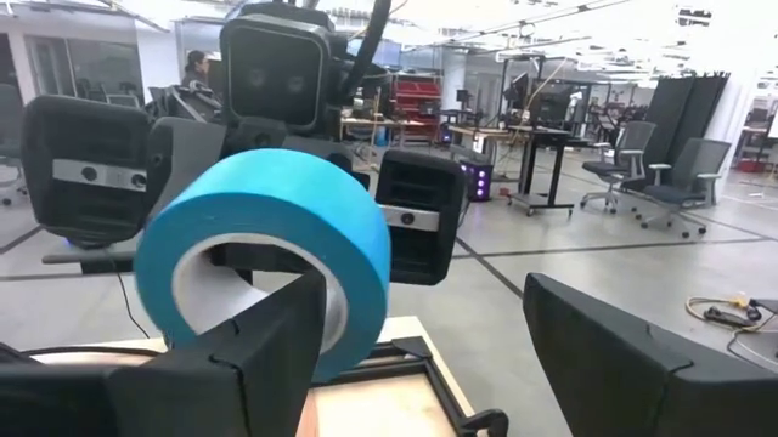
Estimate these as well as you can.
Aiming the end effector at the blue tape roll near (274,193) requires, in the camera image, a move up.
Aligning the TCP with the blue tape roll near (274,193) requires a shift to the left.
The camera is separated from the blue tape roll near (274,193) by 8.4 cm.
